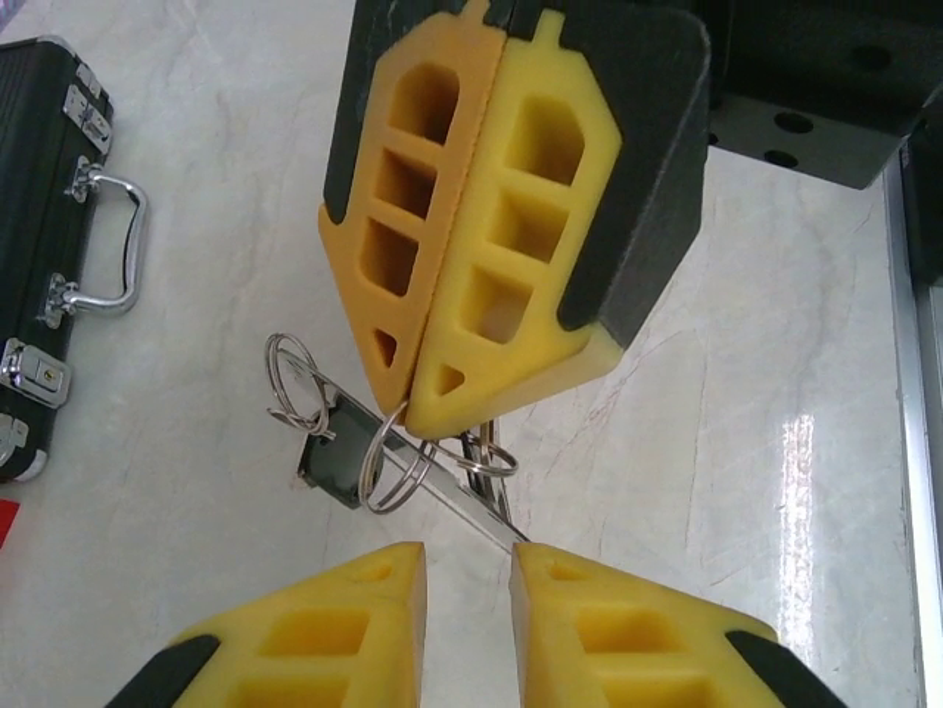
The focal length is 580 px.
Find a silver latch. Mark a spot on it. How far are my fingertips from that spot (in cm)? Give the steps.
Where the fingertips would meet: pixel (468, 575), depth ≈ 9.3 cm
Silver latch: pixel (31, 372), depth ≈ 30.6 cm
Forward = object depth - fingertip depth = 30.6 - 9.3 = 21.3 cm
Right of the fingertips ≈ -23.1 cm
Down from the fingertips ≈ -2.6 cm
Distance = √(forward² + right² + down²) = √(21.3² + (-23.1)² + (-2.6)²) = 31.5 cm
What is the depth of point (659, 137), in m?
0.069
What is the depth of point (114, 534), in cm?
30.0
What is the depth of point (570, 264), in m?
0.077
